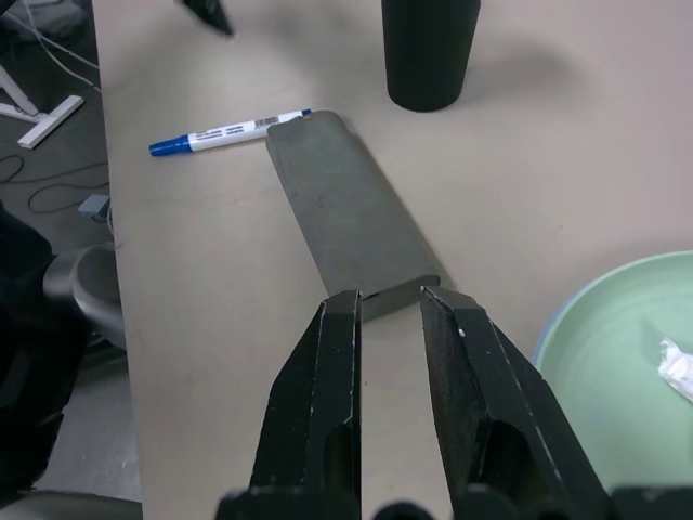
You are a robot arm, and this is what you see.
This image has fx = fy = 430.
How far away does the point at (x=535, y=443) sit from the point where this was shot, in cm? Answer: It's 5.1 cm away.
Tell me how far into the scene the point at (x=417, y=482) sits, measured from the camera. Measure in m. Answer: 0.079 m or so.
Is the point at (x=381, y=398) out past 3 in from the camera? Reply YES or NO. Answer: YES.
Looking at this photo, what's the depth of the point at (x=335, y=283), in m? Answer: 0.128 m from the camera.
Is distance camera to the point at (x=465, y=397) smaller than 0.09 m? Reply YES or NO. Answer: YES.
